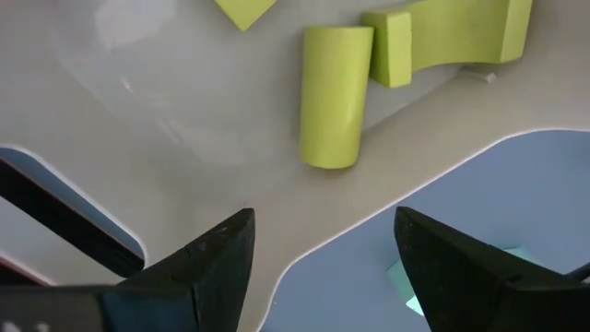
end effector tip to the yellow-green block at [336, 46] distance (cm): 7
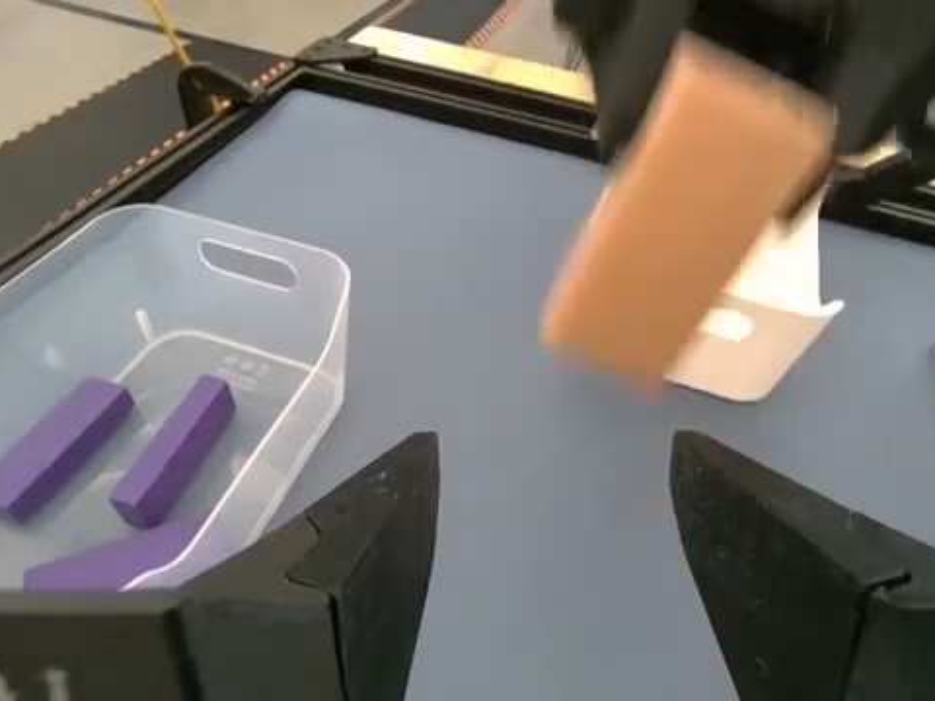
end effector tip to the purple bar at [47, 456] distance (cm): 28
